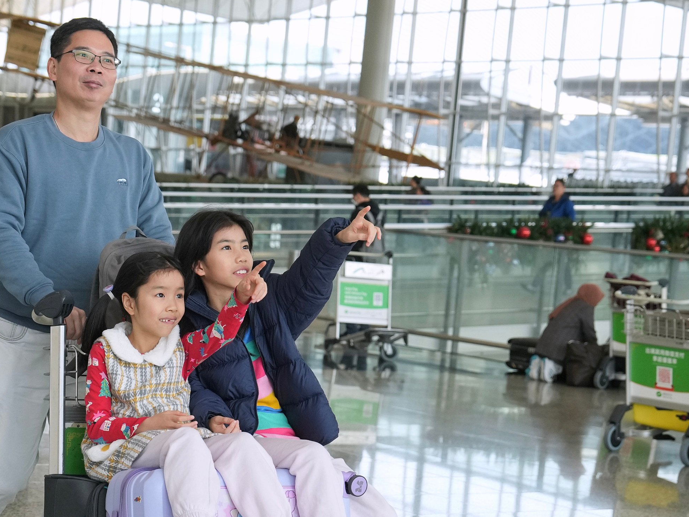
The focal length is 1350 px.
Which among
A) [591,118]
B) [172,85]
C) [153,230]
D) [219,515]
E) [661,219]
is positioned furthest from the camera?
[591,118]

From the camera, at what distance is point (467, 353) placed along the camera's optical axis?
528 inches

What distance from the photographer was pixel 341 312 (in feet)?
40.5

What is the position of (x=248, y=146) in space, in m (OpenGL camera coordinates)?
(-1.82, 2.11, -25.54)

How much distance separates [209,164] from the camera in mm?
32935

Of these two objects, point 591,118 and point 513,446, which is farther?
point 591,118

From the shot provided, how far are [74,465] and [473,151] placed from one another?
30559 millimetres

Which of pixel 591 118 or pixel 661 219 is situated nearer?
pixel 661 219

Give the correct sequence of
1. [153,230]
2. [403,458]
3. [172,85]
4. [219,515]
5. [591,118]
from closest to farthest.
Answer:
[219,515], [153,230], [403,458], [172,85], [591,118]

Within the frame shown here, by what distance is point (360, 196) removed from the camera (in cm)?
1420

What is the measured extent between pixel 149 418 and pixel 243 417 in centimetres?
30

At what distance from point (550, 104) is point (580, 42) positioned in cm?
159

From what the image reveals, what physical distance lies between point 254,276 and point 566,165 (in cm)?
2926

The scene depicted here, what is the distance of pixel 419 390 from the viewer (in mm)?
10429

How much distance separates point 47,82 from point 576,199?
76.0 feet

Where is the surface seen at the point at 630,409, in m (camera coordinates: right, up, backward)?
(1.90, -1.00, -9.01)

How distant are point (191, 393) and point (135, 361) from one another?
20 cm

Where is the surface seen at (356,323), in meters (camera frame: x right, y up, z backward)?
(0.11, -0.60, -12.48)

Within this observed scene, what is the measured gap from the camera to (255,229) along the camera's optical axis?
13.4 m

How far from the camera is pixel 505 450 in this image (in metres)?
7.89

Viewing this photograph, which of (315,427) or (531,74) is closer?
(315,427)

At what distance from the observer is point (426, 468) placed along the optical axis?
7.06 meters

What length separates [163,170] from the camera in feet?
117
